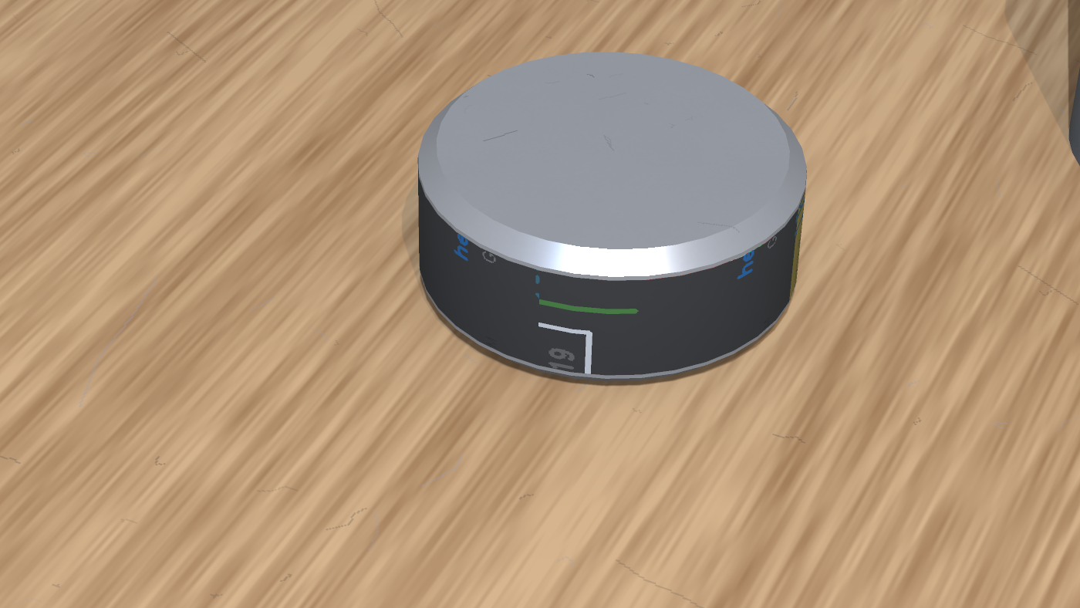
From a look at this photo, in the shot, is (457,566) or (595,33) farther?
(595,33)

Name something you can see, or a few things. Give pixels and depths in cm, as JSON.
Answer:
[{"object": "can", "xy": [610, 215], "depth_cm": 52.9}]

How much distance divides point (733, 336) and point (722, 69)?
0.401 ft

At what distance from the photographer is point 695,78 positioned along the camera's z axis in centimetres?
57.2

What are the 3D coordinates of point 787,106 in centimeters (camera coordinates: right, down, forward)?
(6.2, -4.9, 62.8)

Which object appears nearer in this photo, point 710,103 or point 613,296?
point 613,296

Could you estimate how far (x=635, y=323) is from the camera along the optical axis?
52.6 cm

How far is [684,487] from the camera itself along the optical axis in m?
0.514

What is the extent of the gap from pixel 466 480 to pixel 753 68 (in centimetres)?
17.4

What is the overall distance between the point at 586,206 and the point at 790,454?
67 millimetres

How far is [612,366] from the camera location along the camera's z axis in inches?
20.97

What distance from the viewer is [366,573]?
19.36 inches

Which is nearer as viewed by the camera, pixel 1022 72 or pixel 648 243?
pixel 648 243

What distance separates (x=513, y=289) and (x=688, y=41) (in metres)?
0.147

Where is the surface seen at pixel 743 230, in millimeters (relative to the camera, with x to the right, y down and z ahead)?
(42, -15, 527)

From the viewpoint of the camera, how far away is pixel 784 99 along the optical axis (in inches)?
24.82

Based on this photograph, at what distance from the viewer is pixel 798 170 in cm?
54.7

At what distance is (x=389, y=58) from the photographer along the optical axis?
0.642 m
